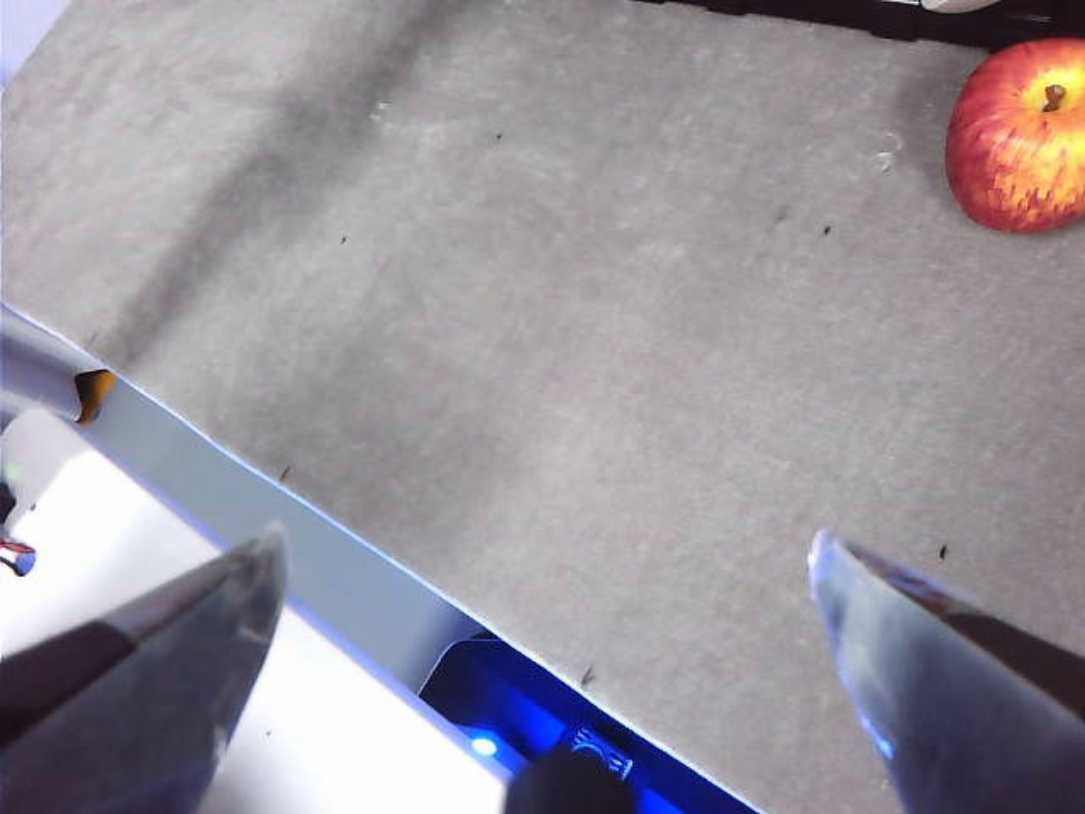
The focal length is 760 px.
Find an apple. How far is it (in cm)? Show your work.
Position in the image: (1018, 131)
Edge pixels: (1014, 46), (1014, 231)
Apparent span = 231 − 46 = 185 px
Actual span ≈ 7.6 cm
Distance = focal length × actual span ÷ apparent span = 760 × 7.6 ÷ 185 = 31.2 cm
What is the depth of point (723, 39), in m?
0.452
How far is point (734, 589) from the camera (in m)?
0.343
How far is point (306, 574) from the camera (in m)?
1.300
